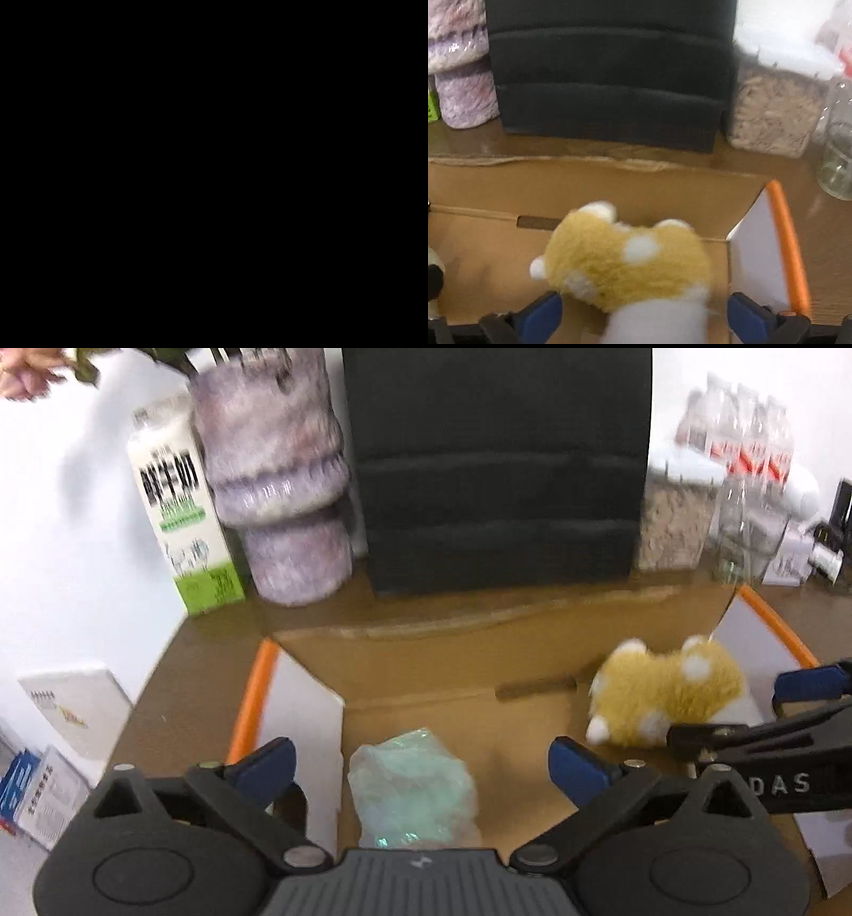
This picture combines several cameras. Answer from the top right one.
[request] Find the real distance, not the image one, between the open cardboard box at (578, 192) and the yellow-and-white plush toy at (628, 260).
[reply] Approximately 80 mm.
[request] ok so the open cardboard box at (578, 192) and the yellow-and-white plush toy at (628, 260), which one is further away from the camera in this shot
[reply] That would be the open cardboard box.
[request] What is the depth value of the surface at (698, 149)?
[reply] It's roughly 334 mm from the lens.
